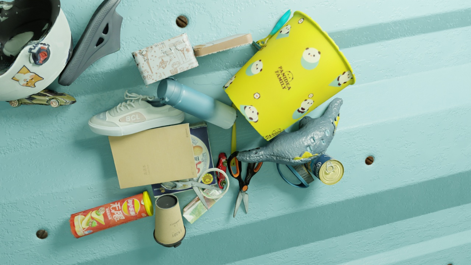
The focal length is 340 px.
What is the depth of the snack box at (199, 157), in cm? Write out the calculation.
Edges: (152, 189), (215, 176)
Physical size across the view ~ 18.1 cm
Apparent size = sqrt((215 - 152)**2 + (189 - 176)**2) = 64 px
Distance = focal length * physical size / apparent size = 340 * 18.1 / 64 = 96.2 cm
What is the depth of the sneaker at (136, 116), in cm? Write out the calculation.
Edges: (92, 131), (181, 111)
Physical size across the view ~ 23.3 cm
Apparent size = sqrt((181 - 92)**2 + (131 - 111)**2) = 91 px
Distance = focal length * physical size / apparent size = 340 * 23.3 / 91 = 87.1 cm
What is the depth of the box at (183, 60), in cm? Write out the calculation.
Edges: (140, 75), (250, 34)
Physical size across the view ~ 28.1 cm
Apparent size = sqrt((250 - 140)**2 + (75 - 34)**2) = 117 px
Distance = focal length * physical size / apparent size = 340 * 28.1 / 117 = 81.7 cm
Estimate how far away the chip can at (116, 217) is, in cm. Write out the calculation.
Edges: (70, 228), (151, 202)
Physical size across the view ~ 23.6 cm
Apparent size = sqrt((151 - 70)**2 + (228 - 202)**2) = 85 px
Distance = focal length * physical size / apparent size = 340 * 23.6 / 85 = 94.4 cm
